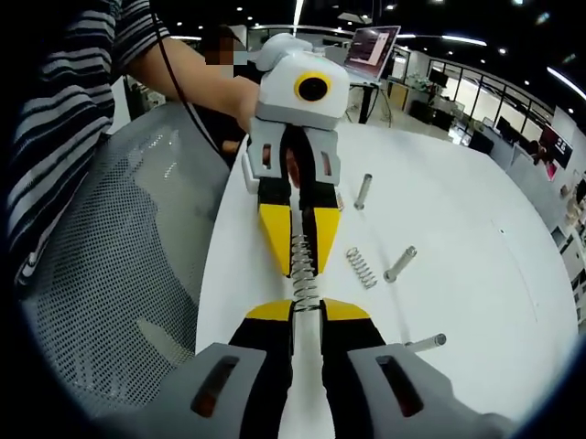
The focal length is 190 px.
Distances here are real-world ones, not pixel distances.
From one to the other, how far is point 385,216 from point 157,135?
1.181 ft

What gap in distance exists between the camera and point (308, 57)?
0.352ft

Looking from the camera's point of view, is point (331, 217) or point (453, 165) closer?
point (331, 217)

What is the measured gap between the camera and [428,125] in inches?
133.90

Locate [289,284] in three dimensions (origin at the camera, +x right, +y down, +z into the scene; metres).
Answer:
(-0.012, 0.074, 0.200)

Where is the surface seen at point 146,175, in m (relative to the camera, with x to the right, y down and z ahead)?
(-0.195, -0.053, 0.185)

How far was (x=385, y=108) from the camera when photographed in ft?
12.066

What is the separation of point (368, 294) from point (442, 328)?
0.112 meters

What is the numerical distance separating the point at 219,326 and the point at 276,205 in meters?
0.138

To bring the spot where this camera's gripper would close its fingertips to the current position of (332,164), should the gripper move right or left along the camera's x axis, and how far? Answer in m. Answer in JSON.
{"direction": "right", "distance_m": 0.023}

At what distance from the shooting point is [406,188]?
33.9 centimetres

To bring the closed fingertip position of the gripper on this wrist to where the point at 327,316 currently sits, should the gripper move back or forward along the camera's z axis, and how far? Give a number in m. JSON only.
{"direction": "back", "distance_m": 0.041}

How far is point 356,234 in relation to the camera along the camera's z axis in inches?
10.00

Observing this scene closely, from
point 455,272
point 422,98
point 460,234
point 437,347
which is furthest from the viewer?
point 422,98

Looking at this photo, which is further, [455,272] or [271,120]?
[455,272]

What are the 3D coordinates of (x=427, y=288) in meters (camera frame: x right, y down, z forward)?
(0.160, 0.091, 0.195)

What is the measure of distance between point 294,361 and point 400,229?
229 mm

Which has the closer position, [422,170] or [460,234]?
[460,234]

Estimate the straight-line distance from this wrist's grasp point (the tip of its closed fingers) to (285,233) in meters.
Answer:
0.053

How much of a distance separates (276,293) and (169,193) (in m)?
0.189

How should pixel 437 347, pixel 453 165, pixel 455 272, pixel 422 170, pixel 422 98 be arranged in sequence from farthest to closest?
pixel 422 98, pixel 453 165, pixel 422 170, pixel 455 272, pixel 437 347

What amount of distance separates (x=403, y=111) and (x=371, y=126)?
14.484ft

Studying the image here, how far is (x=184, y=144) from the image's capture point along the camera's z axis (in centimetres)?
24.8

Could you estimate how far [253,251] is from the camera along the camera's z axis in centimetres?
22.7

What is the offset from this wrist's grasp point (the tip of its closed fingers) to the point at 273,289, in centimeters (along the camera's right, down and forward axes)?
(-3.3, 1.6, 7.0)

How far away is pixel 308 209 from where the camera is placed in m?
0.145

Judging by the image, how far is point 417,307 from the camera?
0.584 ft
